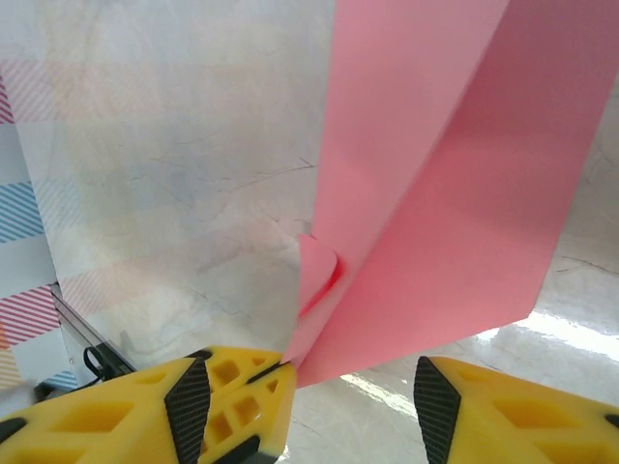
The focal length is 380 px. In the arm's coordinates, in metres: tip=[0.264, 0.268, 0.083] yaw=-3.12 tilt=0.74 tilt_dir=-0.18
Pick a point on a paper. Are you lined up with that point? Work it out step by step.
Paper: at (452, 270)
Where the gripper would land if lowered vertically: (440, 277)
Error right in the picture ≈ 0.004 m
Error up in the picture ≈ 0.004 m
Picture right, in the arm's axes = (cos(yaw), sin(yaw)) = (cos(-3.12), sin(-3.12)) = (-1.000, -0.022)
Picture up, in the arm's axes = (-sin(yaw), cos(yaw)) = (0.022, -1.000)
Move = error right * picture right + error up * picture up = 0.004 * (-1.000, -0.022) + 0.004 * (0.022, -1.000) = (-0.004, -0.004) m
New position = tip + move = (0.264, 0.268) + (-0.004, -0.004) = (0.260, 0.264) m
Length of the move = sqrt((-0.004)^2 + (-0.004)^2) = 0.006 m
Lined up (within 0.02 m)? 0.006 < 0.02, so yes
